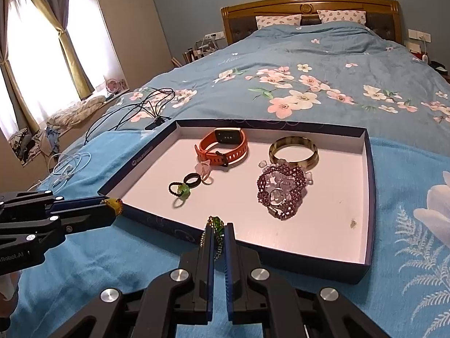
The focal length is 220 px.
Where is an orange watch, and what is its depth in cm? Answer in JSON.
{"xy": [233, 136], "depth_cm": 31.0}
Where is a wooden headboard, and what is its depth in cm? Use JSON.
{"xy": [287, 6], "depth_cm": 155.7}
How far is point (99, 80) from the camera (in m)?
2.281
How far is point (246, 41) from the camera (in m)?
1.578
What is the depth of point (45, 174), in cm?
162.7
